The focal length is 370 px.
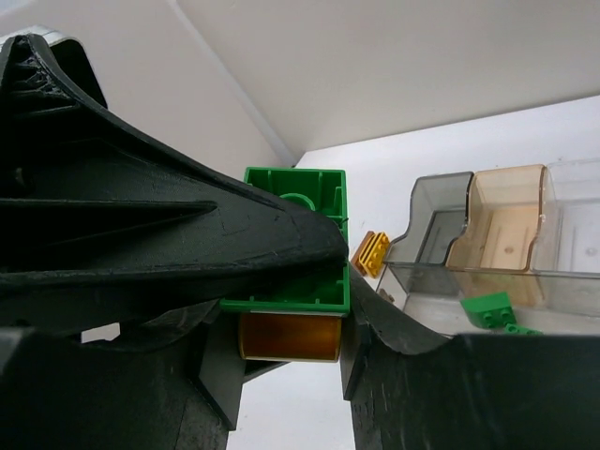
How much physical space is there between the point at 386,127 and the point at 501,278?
0.494 m

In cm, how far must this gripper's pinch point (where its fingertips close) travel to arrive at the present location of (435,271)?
30.2

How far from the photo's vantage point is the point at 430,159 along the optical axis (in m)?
0.660

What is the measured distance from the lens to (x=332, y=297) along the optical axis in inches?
4.01

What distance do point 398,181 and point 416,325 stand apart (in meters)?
0.604

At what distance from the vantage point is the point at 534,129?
1.887ft

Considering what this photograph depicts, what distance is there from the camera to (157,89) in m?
0.747

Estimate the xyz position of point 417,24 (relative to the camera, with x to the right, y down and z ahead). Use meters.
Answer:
(0.179, -0.323, 0.596)

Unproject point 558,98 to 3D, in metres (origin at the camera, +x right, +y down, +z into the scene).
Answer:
(0.404, -0.200, 0.587)

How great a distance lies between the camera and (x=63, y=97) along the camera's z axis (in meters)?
0.115

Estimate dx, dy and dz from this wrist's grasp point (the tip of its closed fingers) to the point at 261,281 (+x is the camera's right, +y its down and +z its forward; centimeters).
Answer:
(-0.7, -0.3, -5.2)

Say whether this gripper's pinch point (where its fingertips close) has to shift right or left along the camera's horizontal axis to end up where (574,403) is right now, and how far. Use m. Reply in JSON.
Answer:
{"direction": "right", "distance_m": 0.028}

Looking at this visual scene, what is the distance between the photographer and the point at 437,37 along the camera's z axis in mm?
598

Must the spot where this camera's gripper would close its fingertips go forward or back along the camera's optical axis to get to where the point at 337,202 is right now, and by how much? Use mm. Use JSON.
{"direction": "back", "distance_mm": 22}

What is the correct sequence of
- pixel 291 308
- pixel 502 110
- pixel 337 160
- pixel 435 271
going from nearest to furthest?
1. pixel 291 308
2. pixel 435 271
3. pixel 502 110
4. pixel 337 160

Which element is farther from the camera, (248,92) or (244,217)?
(248,92)

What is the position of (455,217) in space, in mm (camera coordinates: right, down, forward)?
(212, -6, 530)

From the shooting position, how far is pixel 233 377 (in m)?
0.107

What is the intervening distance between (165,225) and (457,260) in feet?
1.254

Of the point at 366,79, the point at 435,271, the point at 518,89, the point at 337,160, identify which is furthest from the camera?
the point at 337,160

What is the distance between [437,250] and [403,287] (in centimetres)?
8.0

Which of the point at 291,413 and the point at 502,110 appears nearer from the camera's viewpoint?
the point at 291,413

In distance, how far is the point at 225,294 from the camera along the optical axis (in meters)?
0.096

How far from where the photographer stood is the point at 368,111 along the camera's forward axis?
2.539ft

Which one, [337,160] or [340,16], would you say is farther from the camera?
[337,160]

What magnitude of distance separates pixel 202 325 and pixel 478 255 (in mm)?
451

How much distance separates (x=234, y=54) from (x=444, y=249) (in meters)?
0.632
